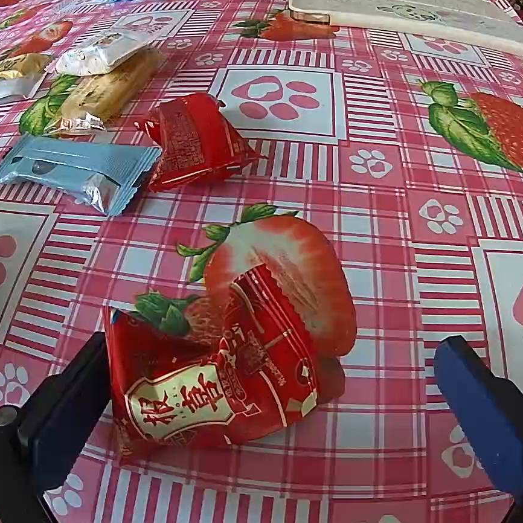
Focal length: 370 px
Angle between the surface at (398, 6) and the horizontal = 2°
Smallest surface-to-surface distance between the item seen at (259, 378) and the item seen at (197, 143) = 4.7 centimeters
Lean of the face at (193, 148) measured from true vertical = 53°
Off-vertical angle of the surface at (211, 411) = 34°
